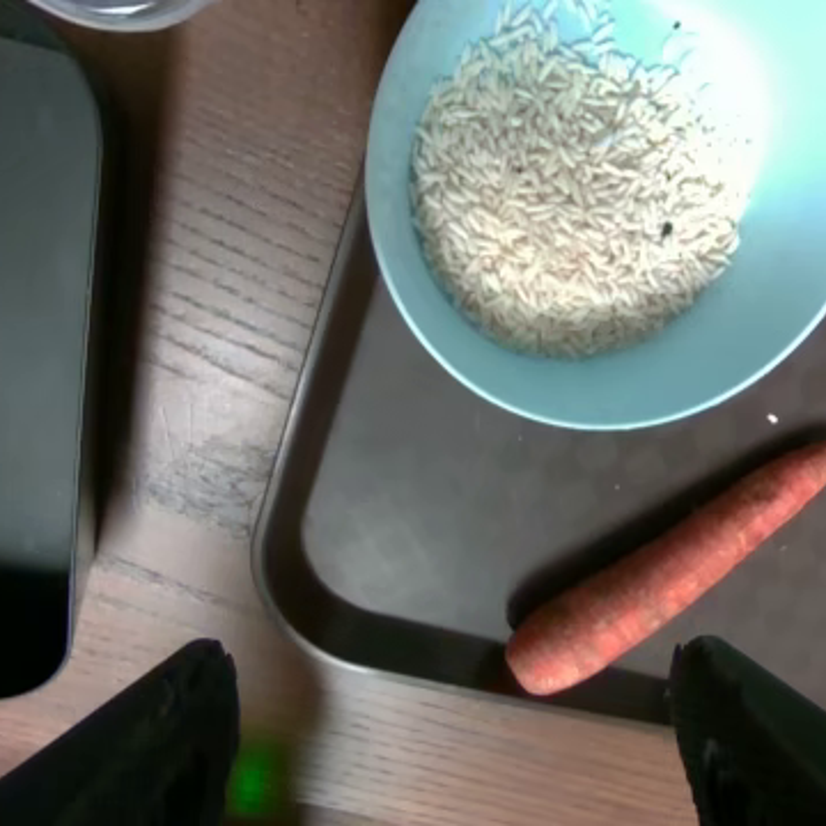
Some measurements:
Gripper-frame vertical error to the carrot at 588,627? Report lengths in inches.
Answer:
Down 3.8 in.
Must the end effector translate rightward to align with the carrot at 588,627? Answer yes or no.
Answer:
Yes.
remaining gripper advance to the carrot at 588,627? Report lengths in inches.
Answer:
About 4.6 in.
